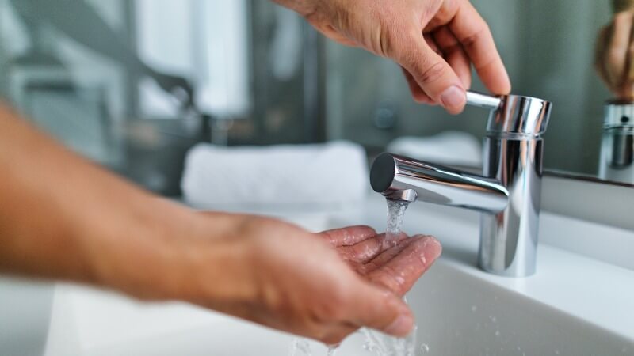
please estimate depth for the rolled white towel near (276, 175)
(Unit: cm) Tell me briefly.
Its depth is about 111.3 cm.
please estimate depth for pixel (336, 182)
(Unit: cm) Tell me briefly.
Its depth is about 111.6 cm.
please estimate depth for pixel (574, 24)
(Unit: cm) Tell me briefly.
Its depth is about 91.5 cm.
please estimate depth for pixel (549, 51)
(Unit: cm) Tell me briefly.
Its depth is about 96.8 cm.
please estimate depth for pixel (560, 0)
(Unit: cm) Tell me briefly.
Its depth is about 93.8 cm.
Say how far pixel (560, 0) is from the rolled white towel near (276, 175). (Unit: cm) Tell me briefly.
They're about 52.4 cm apart.
